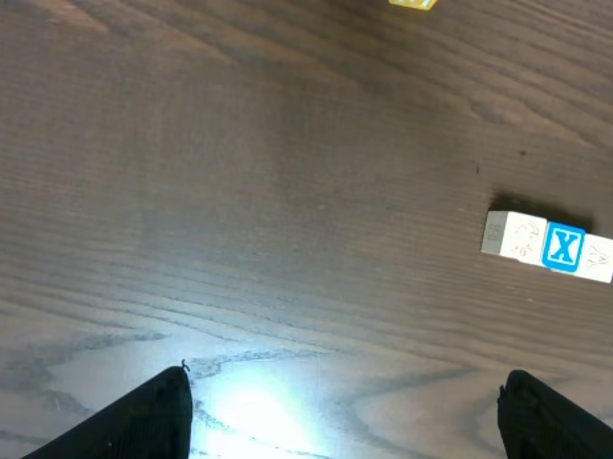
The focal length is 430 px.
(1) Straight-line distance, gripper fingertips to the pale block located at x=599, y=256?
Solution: Close to 27.0 cm.
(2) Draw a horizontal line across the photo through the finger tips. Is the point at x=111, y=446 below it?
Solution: Yes.
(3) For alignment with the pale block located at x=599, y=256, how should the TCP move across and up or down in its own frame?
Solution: Go 17.6 cm to the right and 7.0 cm down.
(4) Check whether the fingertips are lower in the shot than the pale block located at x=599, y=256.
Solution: Yes.
